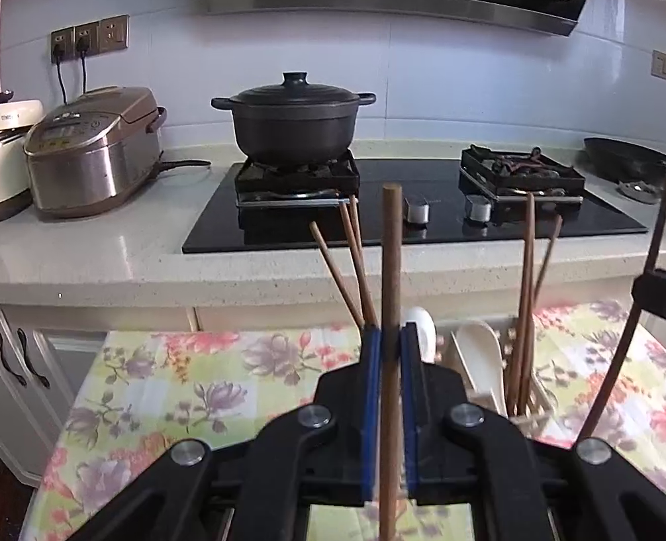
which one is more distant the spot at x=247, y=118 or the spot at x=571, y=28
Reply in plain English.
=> Checking the spot at x=247, y=118 against the spot at x=571, y=28, the farther from the camera turns out to be the spot at x=571, y=28.
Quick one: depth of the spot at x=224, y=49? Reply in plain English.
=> From the viewpoint of this photo, the spot at x=224, y=49 is 88.0 centimetres away.
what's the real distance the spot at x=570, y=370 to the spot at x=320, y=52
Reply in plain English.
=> A string stretched from the spot at x=570, y=370 to the spot at x=320, y=52 would measure 87.2 centimetres.
